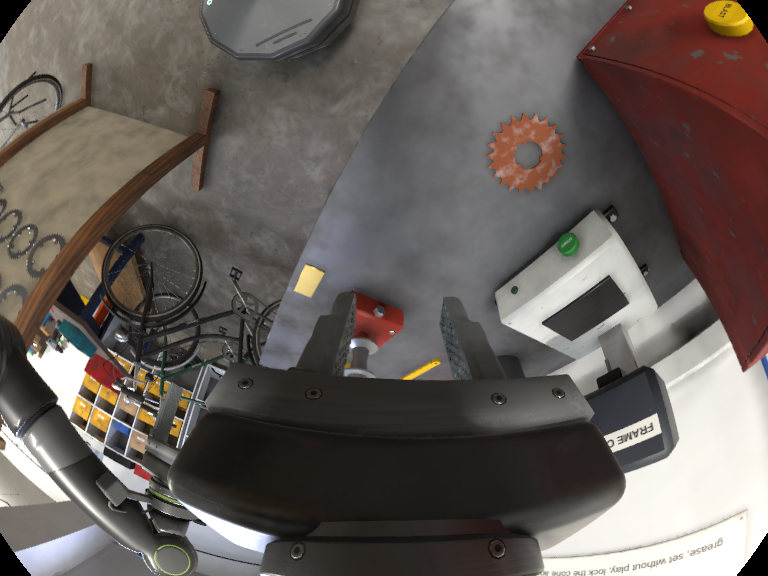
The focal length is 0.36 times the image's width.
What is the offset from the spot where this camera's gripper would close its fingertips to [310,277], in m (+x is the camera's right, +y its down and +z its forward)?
(-0.120, -0.028, 0.241)

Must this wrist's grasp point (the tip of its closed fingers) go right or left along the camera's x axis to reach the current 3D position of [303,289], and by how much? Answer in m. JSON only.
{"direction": "left", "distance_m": 0.138}

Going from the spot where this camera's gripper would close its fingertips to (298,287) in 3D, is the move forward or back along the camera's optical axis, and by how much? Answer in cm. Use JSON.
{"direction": "forward", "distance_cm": 26.1}

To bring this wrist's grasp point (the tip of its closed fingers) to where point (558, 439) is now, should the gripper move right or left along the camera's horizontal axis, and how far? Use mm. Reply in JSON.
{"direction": "right", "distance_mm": 34}

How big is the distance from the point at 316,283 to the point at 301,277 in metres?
0.03

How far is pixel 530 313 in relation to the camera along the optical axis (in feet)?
1.09

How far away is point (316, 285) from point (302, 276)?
0.03 m

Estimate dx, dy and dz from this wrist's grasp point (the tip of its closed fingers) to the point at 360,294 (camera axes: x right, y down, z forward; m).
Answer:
(-0.045, -0.003, 0.260)

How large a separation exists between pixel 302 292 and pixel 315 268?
0.07 m

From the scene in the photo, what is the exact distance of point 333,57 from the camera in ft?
2.54

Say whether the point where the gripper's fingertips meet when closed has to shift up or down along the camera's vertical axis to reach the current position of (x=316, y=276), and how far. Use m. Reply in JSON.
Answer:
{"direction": "up", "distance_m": 0.030}

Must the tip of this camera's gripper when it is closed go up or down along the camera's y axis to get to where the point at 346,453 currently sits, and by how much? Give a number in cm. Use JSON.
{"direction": "down", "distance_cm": 2.3}

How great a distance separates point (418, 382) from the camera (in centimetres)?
7.4

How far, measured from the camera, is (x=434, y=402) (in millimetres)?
67

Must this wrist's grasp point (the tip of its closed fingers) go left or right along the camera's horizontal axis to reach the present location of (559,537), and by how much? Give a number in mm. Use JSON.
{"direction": "right", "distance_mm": 38}

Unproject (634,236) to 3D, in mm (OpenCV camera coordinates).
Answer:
(383, -79, 290)

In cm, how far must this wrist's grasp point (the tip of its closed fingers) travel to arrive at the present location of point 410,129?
18.5

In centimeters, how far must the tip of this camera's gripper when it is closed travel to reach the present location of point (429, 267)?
22.6

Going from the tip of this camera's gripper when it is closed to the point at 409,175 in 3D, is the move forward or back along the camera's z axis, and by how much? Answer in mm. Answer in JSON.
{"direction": "forward", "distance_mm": 114}

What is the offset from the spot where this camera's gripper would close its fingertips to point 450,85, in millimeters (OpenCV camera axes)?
(52, -199, 36)
